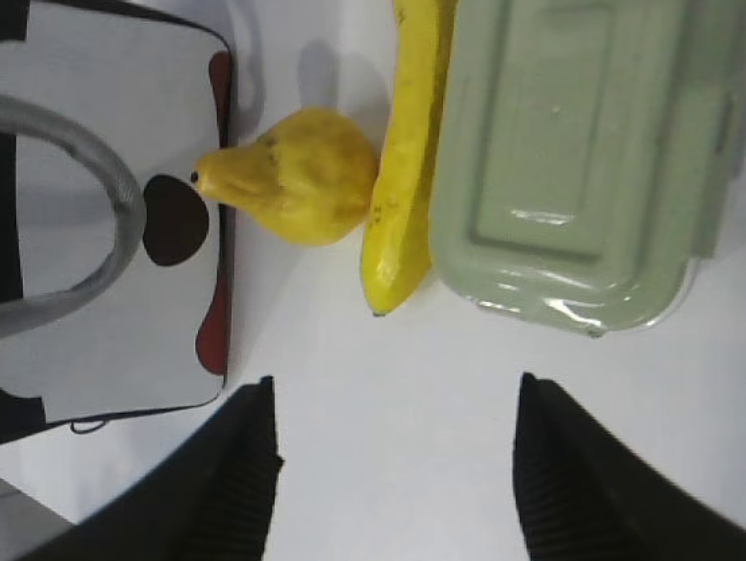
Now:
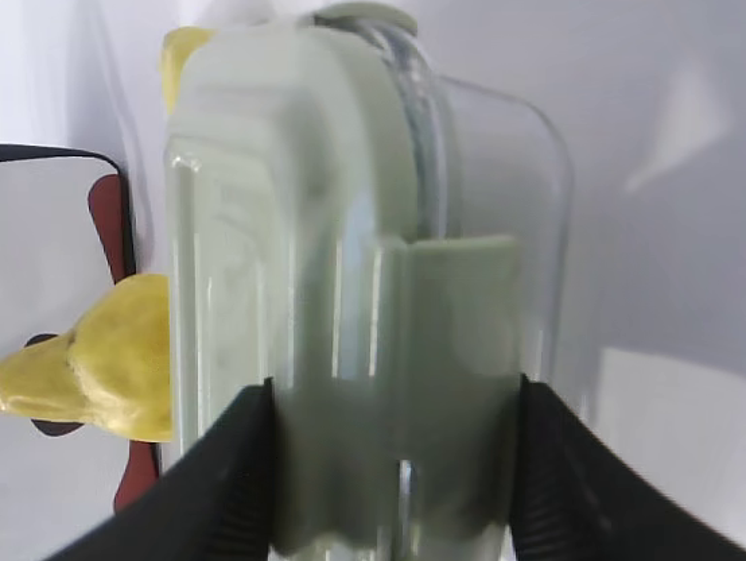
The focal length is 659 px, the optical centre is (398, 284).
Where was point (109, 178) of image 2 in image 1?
[223, 55]
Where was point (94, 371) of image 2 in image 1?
[296, 165]
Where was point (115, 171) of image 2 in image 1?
[227, 51]
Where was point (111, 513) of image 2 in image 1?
[193, 341]
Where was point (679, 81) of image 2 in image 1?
out of view
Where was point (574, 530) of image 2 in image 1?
on the gripper
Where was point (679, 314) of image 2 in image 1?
out of view
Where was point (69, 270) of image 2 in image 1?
[187, 124]
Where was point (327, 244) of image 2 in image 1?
out of view
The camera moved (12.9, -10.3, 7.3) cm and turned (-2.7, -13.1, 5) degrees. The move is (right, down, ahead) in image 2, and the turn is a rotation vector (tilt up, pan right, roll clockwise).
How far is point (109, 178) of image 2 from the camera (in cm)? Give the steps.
Match in image 1: (223, 55)
Lens distortion: small
Corrected for the turn = (223, 55) rotated by (2.7, 13.1, -5) degrees = (356, 38)
Shift in x = 356 - 109 = 247 px
Pixels from centre = 356 - 398 = -42 px
Depth = (focal length * move right - pixels from centre * move ahead) / shift = (659 * 12.9 - (-42) * 7.3) / 247 = (8501.1 - (-306.6)) / 247 = 8807.7 / 247 = 35.7 cm
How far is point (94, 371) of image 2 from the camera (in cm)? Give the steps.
Match in image 1: (296, 165)
Lens distortion: small
Corrected for the turn = (296, 165) rotated by (2.7, 13.1, -5) degrees = (436, 137)
Shift in x = 436 - 94 = 342 px
Pixels from centre = 436 - 398 = 38 px
Depth = (focal length * move right - pixels from centre * move ahead) / shift = (659 * 12.9 - 38 * 7.3) / 342 = (8501.1 - 277.4) / 342 = 8223.7 / 342 = 24.0 cm
